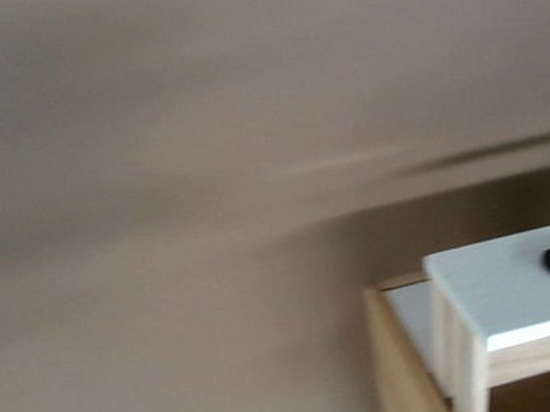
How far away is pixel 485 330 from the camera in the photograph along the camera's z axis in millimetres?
249

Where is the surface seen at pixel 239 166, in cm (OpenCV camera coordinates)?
(-2.5, -2.8, 38.6)

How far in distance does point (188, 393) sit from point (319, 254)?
186mm

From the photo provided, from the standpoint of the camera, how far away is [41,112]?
0.349 meters

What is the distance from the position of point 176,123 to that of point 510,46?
0.790 ft

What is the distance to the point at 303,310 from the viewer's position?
0.453 meters

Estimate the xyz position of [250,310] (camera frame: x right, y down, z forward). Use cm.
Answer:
(-2.1, 9.0, 44.5)

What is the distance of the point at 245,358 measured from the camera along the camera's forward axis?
1.538 feet

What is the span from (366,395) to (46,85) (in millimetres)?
397

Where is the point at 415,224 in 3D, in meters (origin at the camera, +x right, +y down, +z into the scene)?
(0.116, 0.016, 0.431)

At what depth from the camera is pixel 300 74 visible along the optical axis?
1.190 ft

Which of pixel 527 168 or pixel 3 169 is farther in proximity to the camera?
pixel 527 168

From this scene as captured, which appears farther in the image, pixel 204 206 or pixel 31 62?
pixel 204 206

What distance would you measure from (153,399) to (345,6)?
1.209 feet

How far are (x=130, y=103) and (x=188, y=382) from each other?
25.9 cm

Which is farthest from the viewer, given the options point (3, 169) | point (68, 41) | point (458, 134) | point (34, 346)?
point (34, 346)

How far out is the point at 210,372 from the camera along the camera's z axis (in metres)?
0.470

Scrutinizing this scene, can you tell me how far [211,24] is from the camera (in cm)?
34.1

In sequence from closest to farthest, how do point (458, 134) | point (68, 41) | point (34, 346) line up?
point (68, 41)
point (458, 134)
point (34, 346)

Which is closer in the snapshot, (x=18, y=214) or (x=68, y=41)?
(x=68, y=41)

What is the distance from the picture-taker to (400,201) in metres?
0.419

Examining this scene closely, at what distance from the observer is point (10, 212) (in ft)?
1.231
